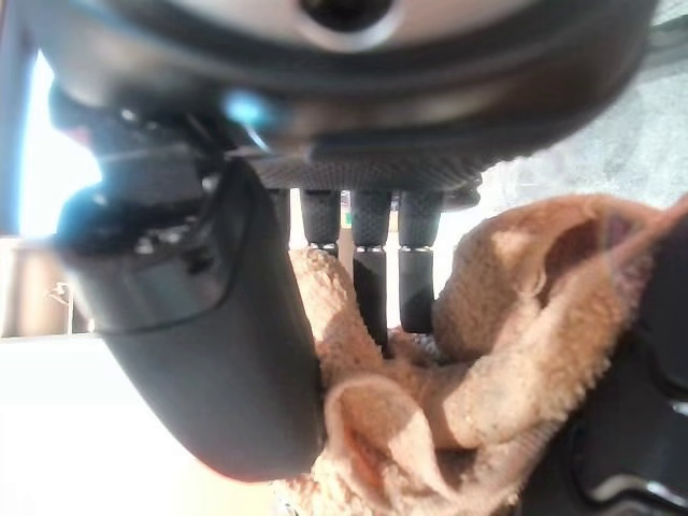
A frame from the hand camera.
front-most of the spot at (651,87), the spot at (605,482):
the spot at (605,482)
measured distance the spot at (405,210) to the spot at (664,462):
9.7 cm
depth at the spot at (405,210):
12.7 cm
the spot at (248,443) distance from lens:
7.2 cm
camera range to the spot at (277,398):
7.0 cm
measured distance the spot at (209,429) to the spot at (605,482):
9.2 cm
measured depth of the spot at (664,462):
6.8 cm
